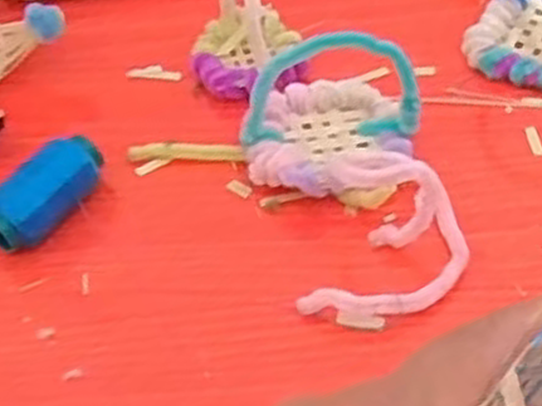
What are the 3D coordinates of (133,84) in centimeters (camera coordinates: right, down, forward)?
(-6.5, -5.7, 44.4)

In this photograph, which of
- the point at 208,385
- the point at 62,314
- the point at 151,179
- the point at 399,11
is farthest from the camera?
the point at 399,11

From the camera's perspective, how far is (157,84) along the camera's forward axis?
44.3cm

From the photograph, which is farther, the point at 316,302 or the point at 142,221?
the point at 142,221

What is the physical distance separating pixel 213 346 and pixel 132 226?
0.074 m

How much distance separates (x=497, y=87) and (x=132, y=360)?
205mm

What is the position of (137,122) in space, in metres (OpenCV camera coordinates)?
(-0.061, -0.037, 0.428)

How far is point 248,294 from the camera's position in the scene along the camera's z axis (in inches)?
13.77

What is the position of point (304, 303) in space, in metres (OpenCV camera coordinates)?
(0.013, 0.038, 0.334)

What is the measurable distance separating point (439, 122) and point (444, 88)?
0.073 ft

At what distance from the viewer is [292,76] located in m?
0.423

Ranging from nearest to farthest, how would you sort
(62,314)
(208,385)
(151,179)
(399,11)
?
(208,385) → (62,314) → (151,179) → (399,11)

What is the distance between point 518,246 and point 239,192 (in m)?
0.120

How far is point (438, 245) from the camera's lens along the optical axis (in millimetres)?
351

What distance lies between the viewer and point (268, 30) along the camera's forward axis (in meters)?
0.444

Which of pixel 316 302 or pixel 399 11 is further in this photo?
pixel 399 11

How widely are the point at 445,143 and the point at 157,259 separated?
133mm

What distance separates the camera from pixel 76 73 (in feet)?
1.482

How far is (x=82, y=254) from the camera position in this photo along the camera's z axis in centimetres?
37.4

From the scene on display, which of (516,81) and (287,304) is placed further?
(516,81)

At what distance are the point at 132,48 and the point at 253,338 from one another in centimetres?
19.0

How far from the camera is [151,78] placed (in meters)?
0.446

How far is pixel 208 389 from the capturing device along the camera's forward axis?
32.1cm
